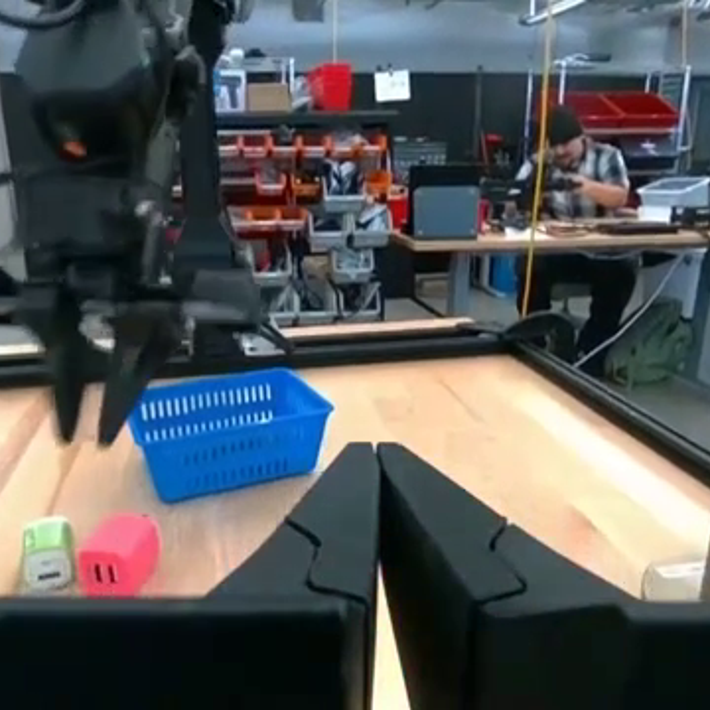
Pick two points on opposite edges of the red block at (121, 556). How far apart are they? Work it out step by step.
Real size ≈ 5.0 cm
Edges: (77, 556), (158, 556)
Apparent size = 158 - 77 = 81 px
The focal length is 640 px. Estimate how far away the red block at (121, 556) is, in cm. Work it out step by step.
Distance from the camera = focal length · real size / apparent size = 640 · 5.0 / 81 = 39.5 cm
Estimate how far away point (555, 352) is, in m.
0.79
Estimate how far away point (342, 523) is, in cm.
7.4
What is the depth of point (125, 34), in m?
0.32
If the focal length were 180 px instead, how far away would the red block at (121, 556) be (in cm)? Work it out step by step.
Distance from the camera = focal length · real size / apparent size = 180 · 5.0 / 81 = 11.1 cm
